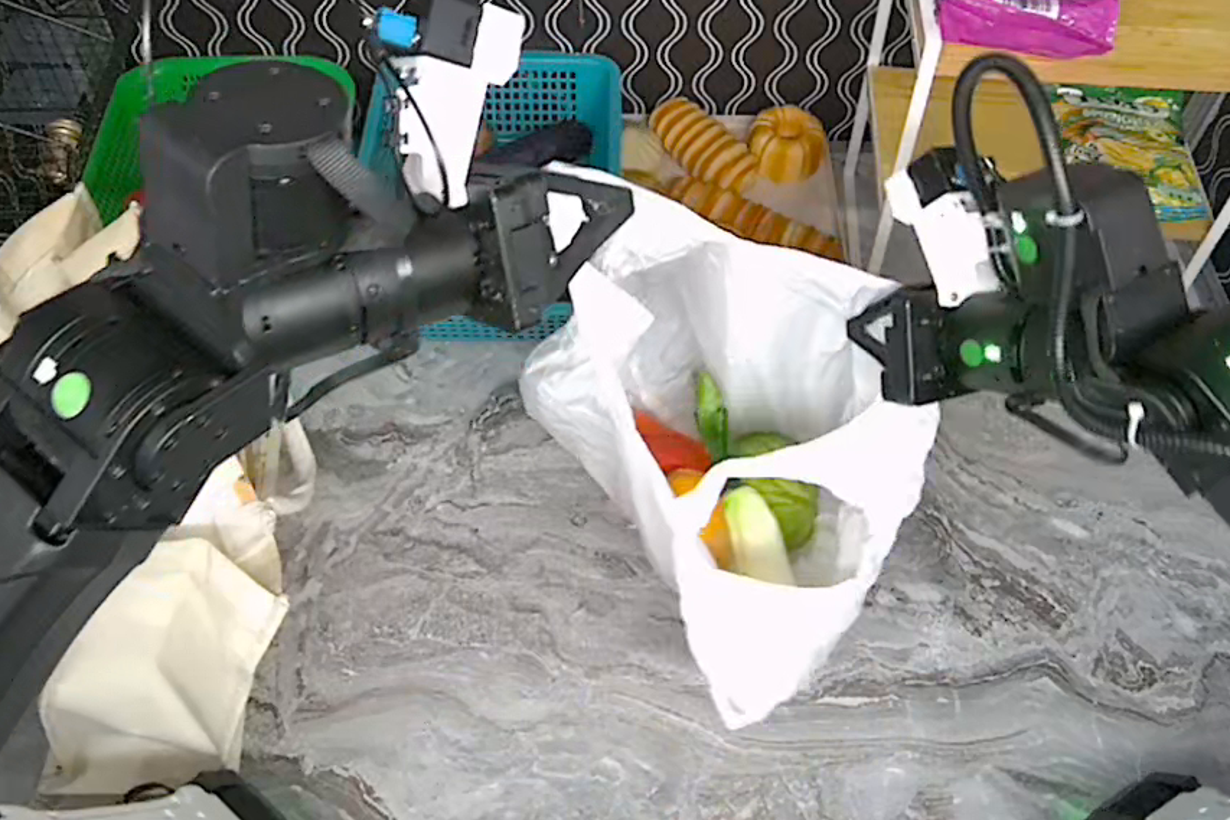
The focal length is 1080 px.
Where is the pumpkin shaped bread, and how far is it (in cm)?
(789, 143), 118.0 cm
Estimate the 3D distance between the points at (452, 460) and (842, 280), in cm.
46.2
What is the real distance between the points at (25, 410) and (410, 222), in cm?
16.0
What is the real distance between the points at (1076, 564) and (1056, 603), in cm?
4.2
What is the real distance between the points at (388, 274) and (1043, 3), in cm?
57.7
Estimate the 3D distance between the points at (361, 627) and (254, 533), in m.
0.211
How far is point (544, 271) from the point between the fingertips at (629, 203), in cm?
6.6
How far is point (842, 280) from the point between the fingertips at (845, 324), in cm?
7.1
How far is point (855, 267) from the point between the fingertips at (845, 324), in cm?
7.7
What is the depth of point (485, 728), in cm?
83.9
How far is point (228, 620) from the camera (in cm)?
65.8
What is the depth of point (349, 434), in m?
1.003
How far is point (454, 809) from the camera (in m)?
0.806
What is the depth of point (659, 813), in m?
0.803
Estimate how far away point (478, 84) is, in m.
0.469
